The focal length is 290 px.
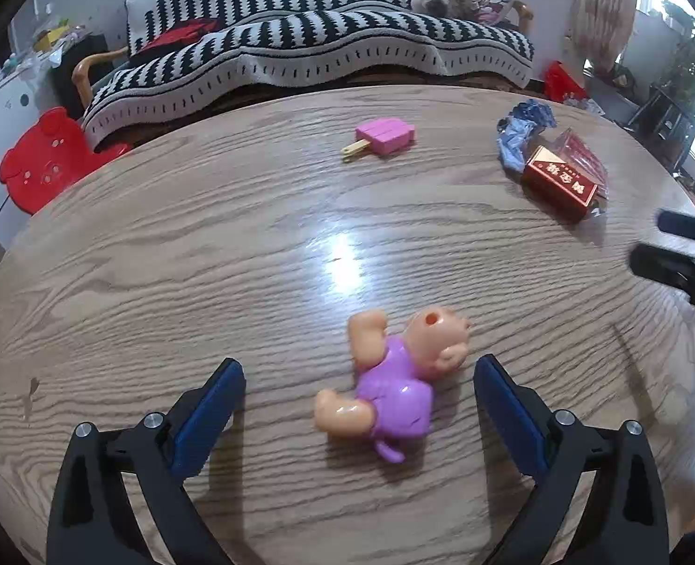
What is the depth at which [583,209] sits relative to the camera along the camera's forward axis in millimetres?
139

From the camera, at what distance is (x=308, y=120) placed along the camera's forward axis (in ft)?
0.762

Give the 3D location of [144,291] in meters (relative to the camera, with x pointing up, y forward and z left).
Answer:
(-0.006, 0.142, 0.123)

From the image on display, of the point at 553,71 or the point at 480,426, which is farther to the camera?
the point at 553,71

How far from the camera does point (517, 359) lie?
0.113 m

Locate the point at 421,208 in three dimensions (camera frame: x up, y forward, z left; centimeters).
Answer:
(4.5, 16.5, -4.4)

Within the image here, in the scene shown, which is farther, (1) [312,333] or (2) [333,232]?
(2) [333,232]

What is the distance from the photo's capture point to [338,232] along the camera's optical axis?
0.157m

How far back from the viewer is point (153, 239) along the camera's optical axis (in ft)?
0.538

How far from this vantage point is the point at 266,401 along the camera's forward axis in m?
0.110

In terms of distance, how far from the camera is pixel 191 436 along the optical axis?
67 millimetres

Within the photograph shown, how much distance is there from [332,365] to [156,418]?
0.074 metres

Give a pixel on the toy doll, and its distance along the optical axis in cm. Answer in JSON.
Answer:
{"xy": [392, 387], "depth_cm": 8.8}

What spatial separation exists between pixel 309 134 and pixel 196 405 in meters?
0.215

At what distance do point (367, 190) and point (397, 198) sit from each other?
0.78 inches

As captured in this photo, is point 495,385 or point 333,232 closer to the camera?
point 495,385

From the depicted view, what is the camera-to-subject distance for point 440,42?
0.622 metres

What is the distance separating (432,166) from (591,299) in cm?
14.1
